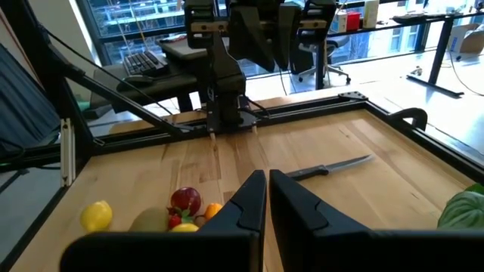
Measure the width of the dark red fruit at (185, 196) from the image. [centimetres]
The width of the dark red fruit at (185, 196) is 4.7 cm.
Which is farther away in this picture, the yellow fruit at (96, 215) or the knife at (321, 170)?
Given the yellow fruit at (96, 215) and the knife at (321, 170), the farther one from the lens is the knife.
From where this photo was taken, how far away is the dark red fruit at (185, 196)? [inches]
The depth of the dark red fruit at (185, 196) is 15.0 in.
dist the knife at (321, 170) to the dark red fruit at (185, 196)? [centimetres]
The dark red fruit at (185, 196) lies at a distance from the knife at (321, 170) of about 24.3 cm.
